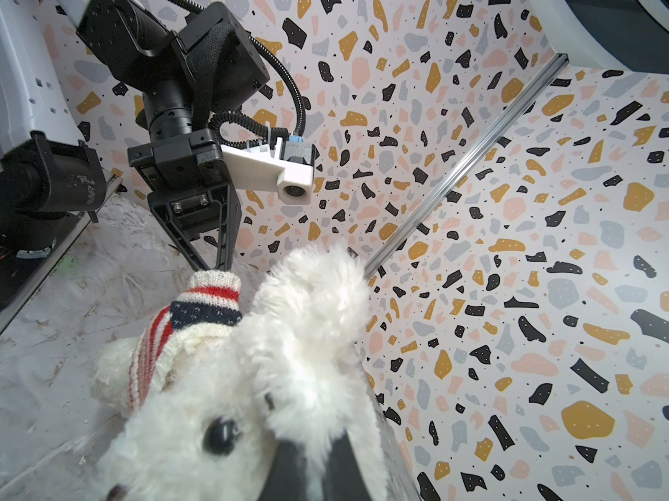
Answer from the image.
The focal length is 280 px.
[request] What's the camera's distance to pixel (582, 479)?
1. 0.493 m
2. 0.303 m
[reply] 1
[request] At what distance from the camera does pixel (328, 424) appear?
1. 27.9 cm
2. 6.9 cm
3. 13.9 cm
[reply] 2
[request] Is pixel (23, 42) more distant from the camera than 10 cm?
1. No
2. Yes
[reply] 2
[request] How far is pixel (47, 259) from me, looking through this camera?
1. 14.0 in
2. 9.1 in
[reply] 1
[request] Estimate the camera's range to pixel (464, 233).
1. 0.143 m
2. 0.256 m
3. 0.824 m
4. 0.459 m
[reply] 3
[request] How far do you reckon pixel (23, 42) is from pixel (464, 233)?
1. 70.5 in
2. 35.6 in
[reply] 2
